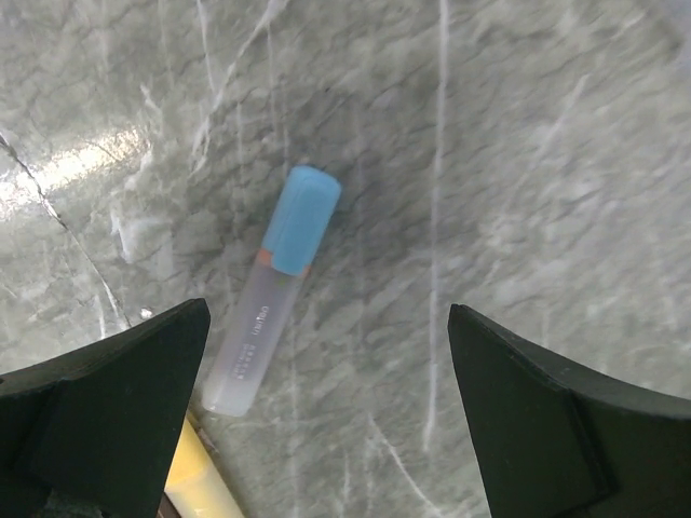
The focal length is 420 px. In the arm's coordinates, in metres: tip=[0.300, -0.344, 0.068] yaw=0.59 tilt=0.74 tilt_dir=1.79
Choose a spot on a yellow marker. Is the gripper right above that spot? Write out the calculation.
Yellow marker: pixel (200, 479)
Spot straight below the gripper: (303, 284)
Gap right in the picture ≈ -0.049 m
Gap up in the picture ≈ -0.091 m
Picture right, in the arm's axes = (cos(yaw), sin(yaw)) = (cos(0.59), sin(0.59)) = (0.831, 0.556)
Picture up, in the arm's axes = (-sin(yaw), cos(yaw)) = (-0.556, 0.831)
Move = gap right · picture right + gap up · picture up = -0.049 · (0.831, 0.556) + (-0.091) · (-0.556, 0.831) = (0.010, -0.103) m
Target = tip + move = (0.300, -0.344) + (0.010, -0.103) = (0.310, -0.447) m
Distance to move = √(0.010² + (-0.103)²) = 0.103 m
Lined up (within 0.02 m)? 0.103 ≥ 0.02, so no
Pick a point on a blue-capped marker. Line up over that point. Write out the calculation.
Blue-capped marker: pixel (271, 313)
Spot straight below the gripper: (303, 284)
Gap right in the picture ≈ -0.014 m
Gap up in the picture ≈ -0.012 m
Picture right, in the arm's axes = (cos(yaw), sin(yaw)) = (cos(0.59), sin(0.59)) = (0.831, 0.556)
Picture up, in the arm's axes = (-sin(yaw), cos(yaw)) = (-0.556, 0.831)
Move = gap right · picture right + gap up · picture up = -0.014 · (0.831, 0.556) + (-0.012) · (-0.556, 0.831) = (-0.005, -0.018) m
Target = tip + move = (0.300, -0.344) + (-0.005, -0.018) = (0.295, -0.362) m
Distance to move = √((-0.005)² + (-0.018)²) = 0.019 m
Lined up already (within 0.02 m)? 0.019 < 0.02, so yes
